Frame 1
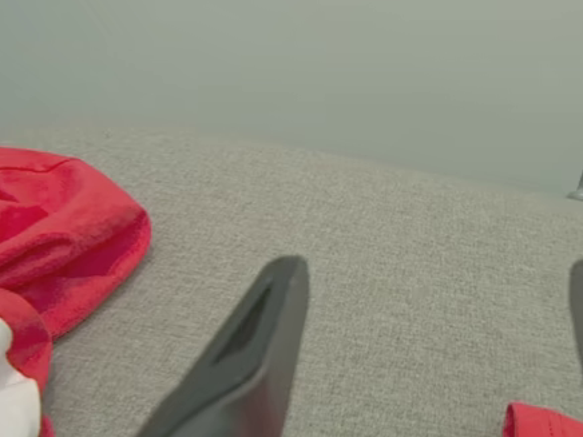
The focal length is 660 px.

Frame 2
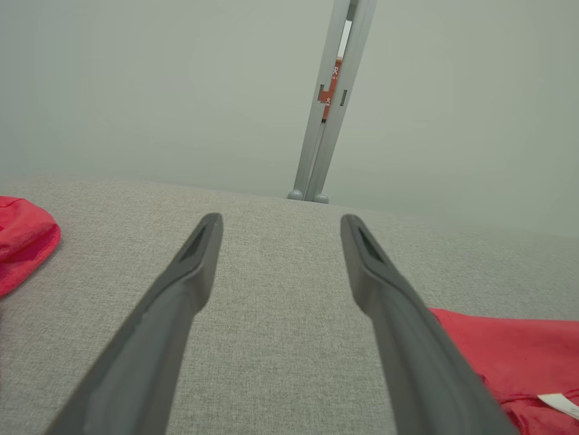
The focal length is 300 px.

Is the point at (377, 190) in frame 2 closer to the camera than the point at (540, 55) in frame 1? no
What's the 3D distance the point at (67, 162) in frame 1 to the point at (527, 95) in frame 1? 19.9 in
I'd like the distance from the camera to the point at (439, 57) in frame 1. 26.9 in
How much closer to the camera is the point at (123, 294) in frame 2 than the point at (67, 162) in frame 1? 4.4 in
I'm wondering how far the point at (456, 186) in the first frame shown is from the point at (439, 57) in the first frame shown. 12.4 in
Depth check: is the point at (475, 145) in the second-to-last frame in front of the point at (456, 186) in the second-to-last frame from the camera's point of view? no
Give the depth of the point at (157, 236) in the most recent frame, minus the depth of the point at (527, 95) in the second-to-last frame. -15.2 in
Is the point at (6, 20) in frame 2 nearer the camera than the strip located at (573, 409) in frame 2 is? no
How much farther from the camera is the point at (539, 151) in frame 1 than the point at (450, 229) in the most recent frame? 9.6 in
